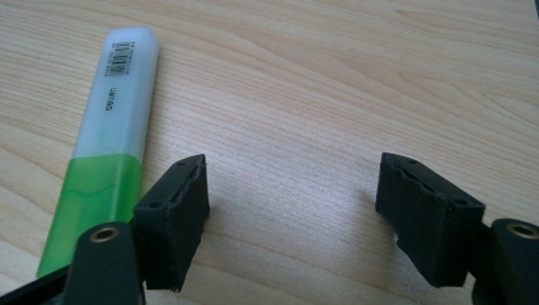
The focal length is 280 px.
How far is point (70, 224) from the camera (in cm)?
8.9
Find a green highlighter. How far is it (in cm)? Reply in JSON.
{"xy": [98, 200], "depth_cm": 9.3}
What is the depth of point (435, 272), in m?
0.07
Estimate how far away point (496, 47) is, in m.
0.16
